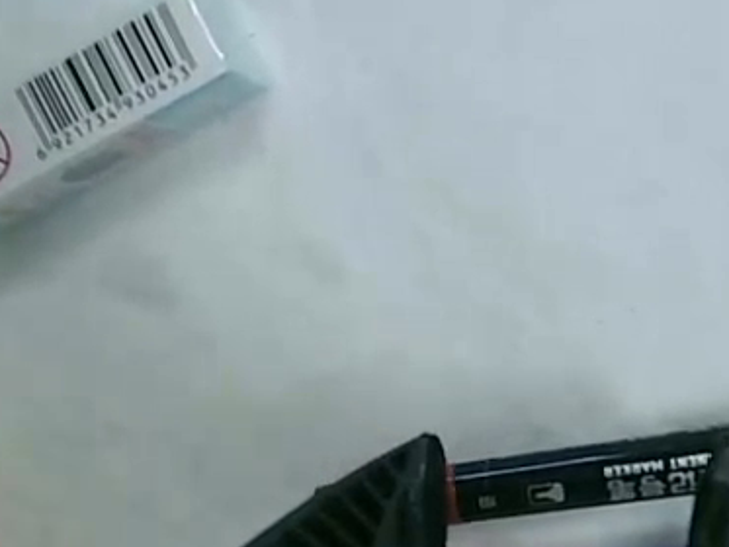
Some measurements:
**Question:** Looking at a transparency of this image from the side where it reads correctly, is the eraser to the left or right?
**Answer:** Left.

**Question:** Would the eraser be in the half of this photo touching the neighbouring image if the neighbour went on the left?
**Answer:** Yes.

